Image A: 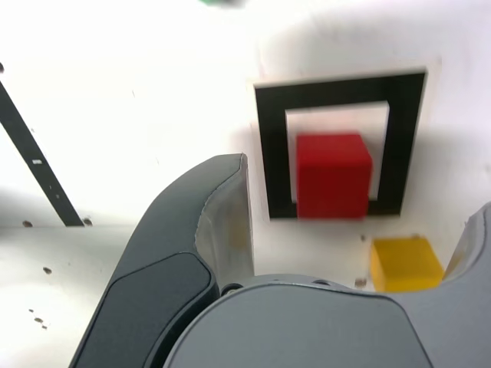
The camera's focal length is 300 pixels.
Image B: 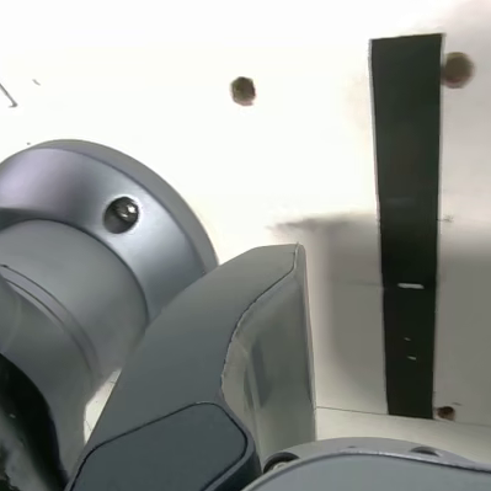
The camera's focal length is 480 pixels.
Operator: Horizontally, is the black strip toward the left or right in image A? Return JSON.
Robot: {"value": "left"}
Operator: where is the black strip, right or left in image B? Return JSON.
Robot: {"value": "right"}
